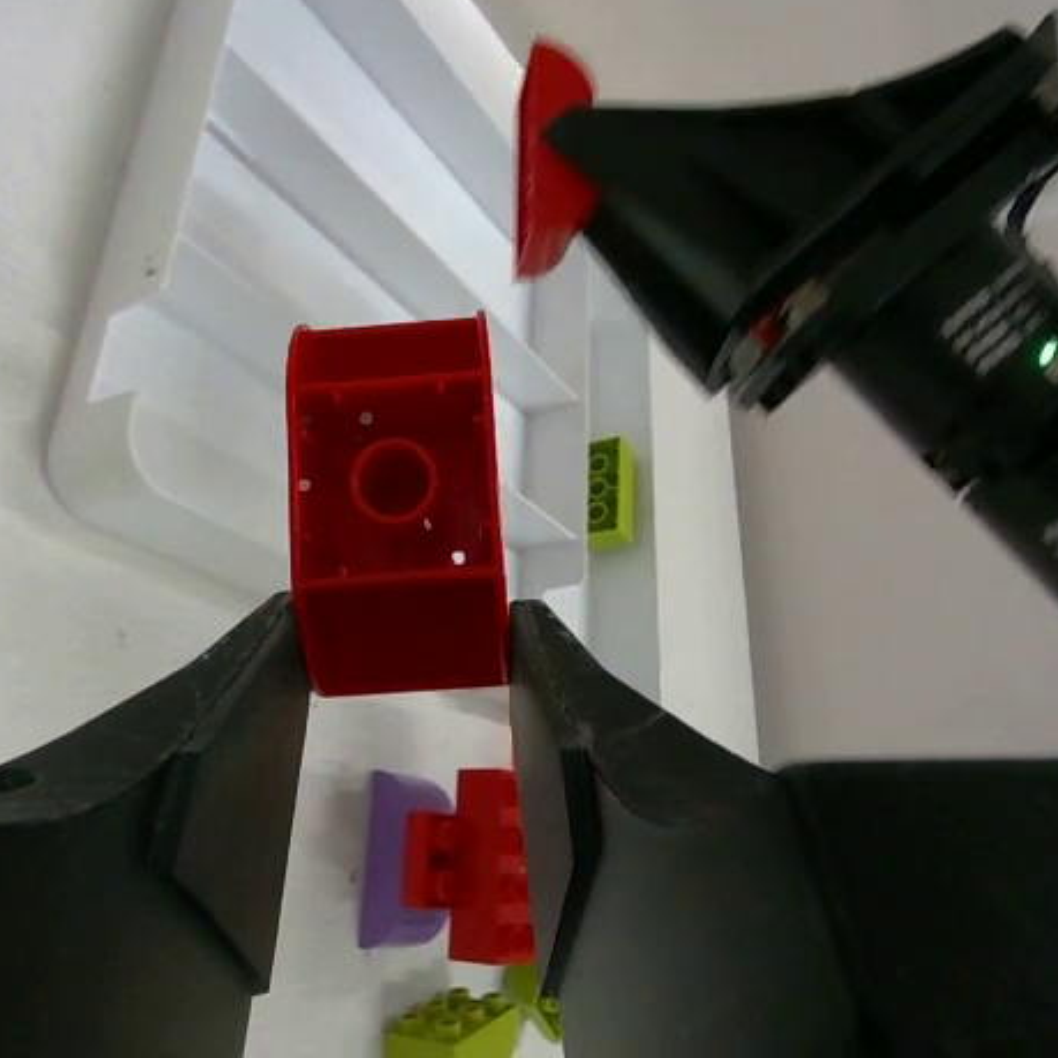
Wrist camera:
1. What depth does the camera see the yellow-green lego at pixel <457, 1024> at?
32.7 cm
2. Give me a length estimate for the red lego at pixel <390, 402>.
5.8 cm
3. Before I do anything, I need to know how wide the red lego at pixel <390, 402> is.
3.1 cm
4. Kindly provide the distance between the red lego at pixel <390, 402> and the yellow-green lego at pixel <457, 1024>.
27.7 cm
